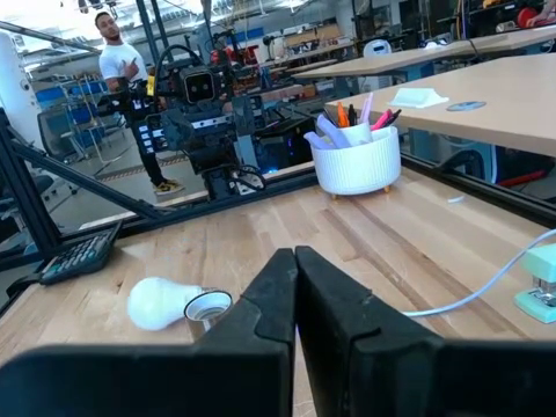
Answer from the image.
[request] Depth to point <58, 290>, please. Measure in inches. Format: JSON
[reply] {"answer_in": 22.5}
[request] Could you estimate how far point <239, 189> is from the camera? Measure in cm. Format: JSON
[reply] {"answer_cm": 79.6}
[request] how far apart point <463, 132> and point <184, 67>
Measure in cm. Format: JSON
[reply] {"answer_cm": 49.7}
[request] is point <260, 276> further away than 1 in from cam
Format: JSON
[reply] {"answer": true}
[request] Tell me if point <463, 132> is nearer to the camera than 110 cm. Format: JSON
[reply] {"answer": true}
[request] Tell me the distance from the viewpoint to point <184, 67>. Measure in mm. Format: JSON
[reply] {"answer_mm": 590}
